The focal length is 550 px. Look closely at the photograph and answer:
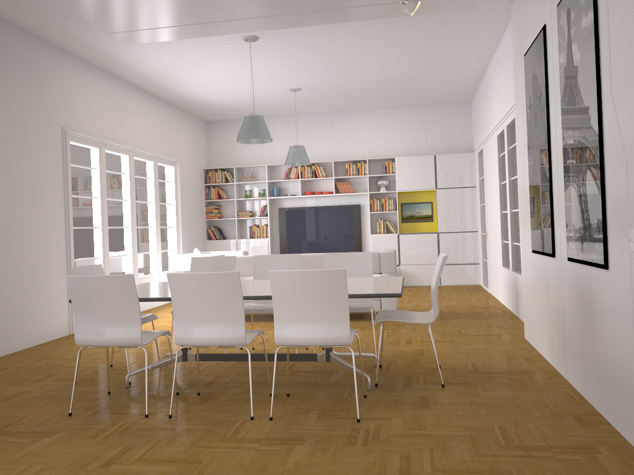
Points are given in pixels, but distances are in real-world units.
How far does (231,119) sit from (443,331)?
7075 mm

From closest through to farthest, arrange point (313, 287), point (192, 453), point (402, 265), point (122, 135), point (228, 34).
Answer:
1. point (192, 453)
2. point (313, 287)
3. point (228, 34)
4. point (122, 135)
5. point (402, 265)

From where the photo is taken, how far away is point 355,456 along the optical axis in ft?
9.16

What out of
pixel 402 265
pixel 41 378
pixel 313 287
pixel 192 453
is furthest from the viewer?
pixel 402 265

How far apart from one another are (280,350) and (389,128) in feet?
21.7

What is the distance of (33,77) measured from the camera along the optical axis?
6.20m

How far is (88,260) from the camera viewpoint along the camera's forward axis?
23.6ft

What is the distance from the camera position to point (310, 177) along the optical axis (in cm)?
1080

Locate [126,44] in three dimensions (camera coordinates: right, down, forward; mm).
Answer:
(-2144, -2043, 6182)

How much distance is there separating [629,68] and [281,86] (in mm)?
6789

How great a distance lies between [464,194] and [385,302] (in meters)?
4.29

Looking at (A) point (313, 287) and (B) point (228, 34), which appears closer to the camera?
(A) point (313, 287)

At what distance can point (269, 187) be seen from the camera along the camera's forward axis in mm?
11024

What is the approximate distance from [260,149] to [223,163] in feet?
2.78

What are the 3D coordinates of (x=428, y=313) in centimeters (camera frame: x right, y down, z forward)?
(88, 69, 431)

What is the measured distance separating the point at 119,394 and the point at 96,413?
0.42 metres

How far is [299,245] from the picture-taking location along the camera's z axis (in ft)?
36.1

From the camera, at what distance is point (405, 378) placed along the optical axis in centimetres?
419

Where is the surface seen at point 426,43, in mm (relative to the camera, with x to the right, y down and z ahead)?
(1417, -2354, 7075)

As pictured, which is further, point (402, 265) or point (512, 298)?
point (402, 265)

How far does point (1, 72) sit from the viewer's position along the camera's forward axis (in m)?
5.71

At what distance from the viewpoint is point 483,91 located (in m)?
8.84
